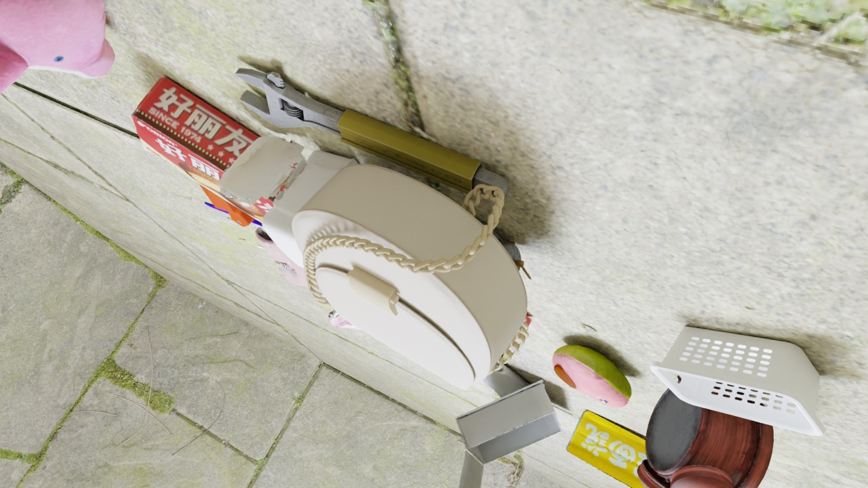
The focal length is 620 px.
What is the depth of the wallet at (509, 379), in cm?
111.9
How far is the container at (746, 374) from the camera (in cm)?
54.6
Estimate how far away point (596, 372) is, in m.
0.745
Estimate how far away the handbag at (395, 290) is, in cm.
55.5
